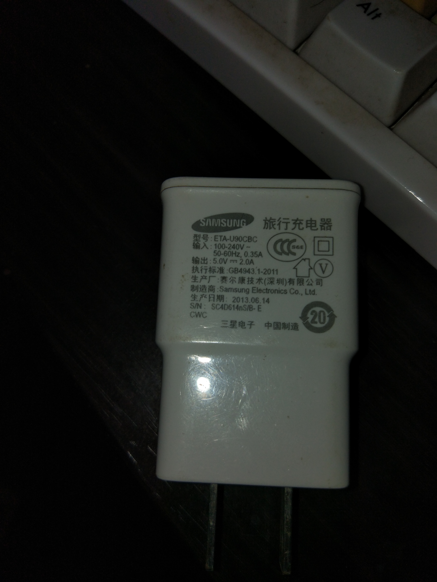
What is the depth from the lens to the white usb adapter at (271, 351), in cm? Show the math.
Opposite edges: (259, 179), (255, 485)
Real size parallel to the image plane ≈ 5.6 cm
Size in the image = sqrt((259 - 255)^2 + (485 - 179)^2) = 306 px
Focal length ≈ 470 px
Distance from the camera = focal length * real size / size in the image = 470 * 5.6 / 306 = 8.6 cm
